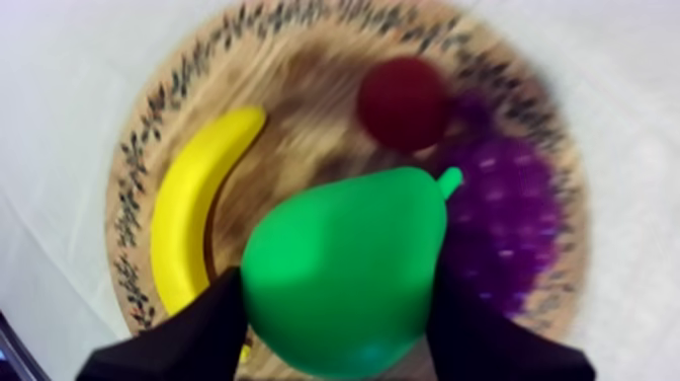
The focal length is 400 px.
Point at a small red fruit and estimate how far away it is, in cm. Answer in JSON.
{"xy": [404, 100], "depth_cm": 17.5}
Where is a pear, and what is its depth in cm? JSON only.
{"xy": [344, 264], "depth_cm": 10.6}
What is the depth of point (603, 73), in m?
0.197
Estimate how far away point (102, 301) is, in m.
0.250
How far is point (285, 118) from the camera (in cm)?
22.2
